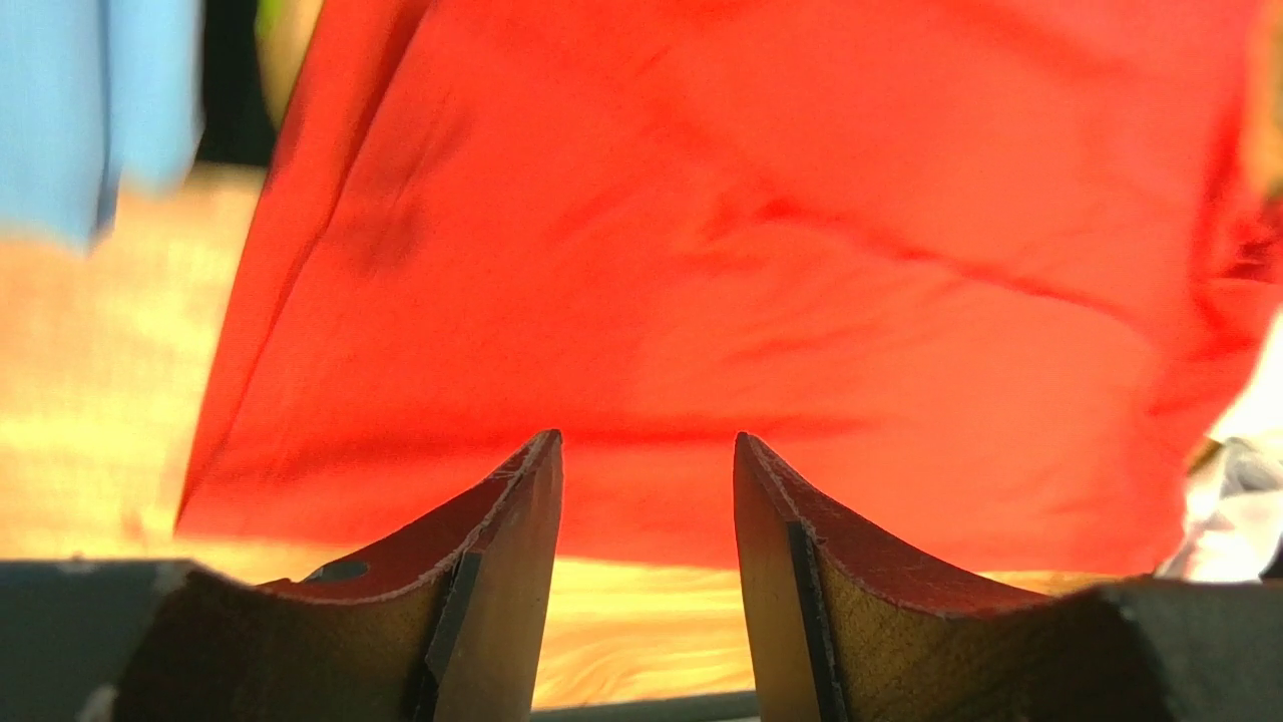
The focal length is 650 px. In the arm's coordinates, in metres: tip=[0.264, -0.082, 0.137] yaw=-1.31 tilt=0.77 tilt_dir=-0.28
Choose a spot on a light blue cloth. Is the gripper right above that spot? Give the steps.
Light blue cloth: pixel (100, 56)
Spot straight below the gripper: (502, 341)
Offset right in the image: about -0.097 m
Offset up in the image: about 0.082 m
Image right, in the arm's axes = (cos(yaw), sin(yaw)) = (cos(-1.31), sin(-1.31)) = (0.258, -0.966)
Image up, in the arm's axes = (-sin(yaw), cos(yaw)) = (0.966, 0.258)
Move = offset right * image right + offset up * image up = -0.097 * (0.258, -0.966) + 0.082 * (0.966, 0.258) = (0.054, 0.115) m
Goal = tip + move = (0.264, -0.082) + (0.054, 0.115) = (0.318, 0.033) m
Length of the move = sqrt(0.054^2 + 0.115^2) = 0.127 m
Lined up (within 0.02 m)? 0.127 >= 0.02, so no
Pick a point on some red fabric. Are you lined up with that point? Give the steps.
Red fabric: pixel (848, 229)
Spot straight below the gripper: (502, 341)
Offset right in the image: about 0.182 m
Offset up in the image: about 0.045 m
Image right, in the arm's axes = (cos(yaw), sin(yaw)) = (cos(-1.31), sin(-1.31)) = (0.258, -0.966)
Image up, in the arm's axes = (-sin(yaw), cos(yaw)) = (0.966, 0.258)
Move = offset right * image right + offset up * image up = 0.182 * (0.258, -0.966) + 0.045 * (0.966, 0.258) = (0.090, -0.164) m
Goal = tip + move = (0.264, -0.082) + (0.090, -0.164) = (0.354, -0.246) m
Length of the move = sqrt(0.090^2 + (-0.164)^2) = 0.187 m
Lined up (within 0.02 m)? 0.187 >= 0.02, so no
